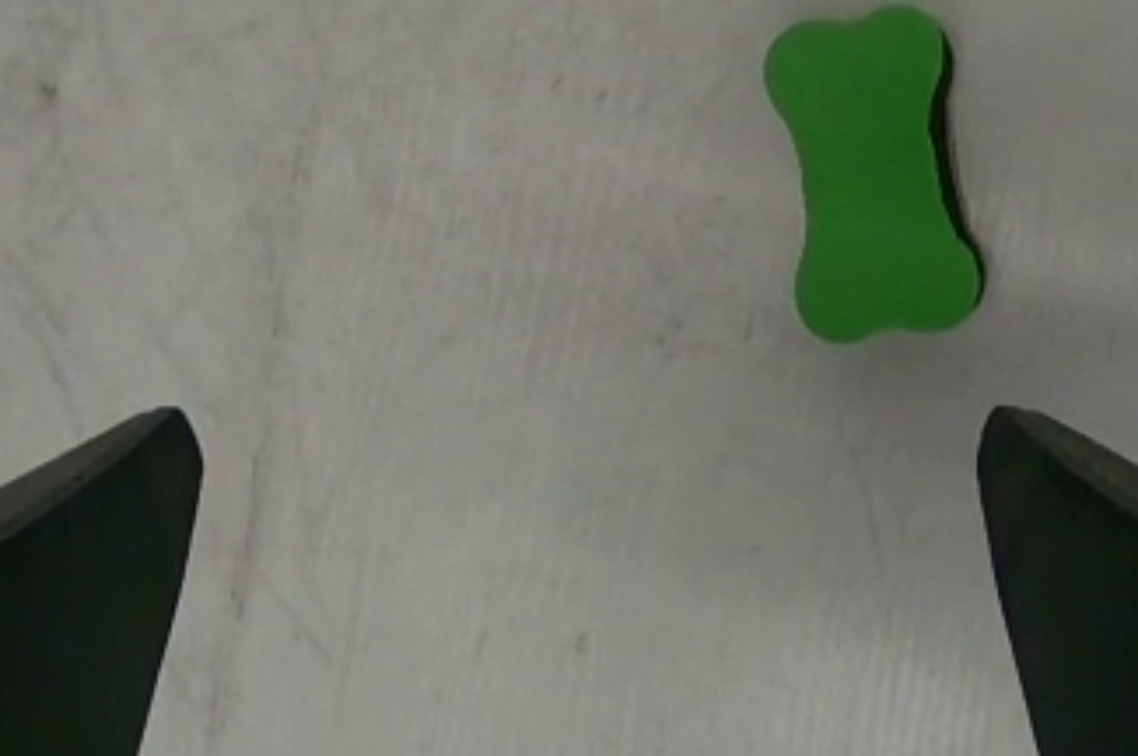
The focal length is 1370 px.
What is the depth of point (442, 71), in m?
0.355
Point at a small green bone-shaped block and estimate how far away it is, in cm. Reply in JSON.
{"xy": [859, 89], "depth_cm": 29.9}
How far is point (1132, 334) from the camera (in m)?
0.294
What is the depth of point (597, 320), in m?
0.340
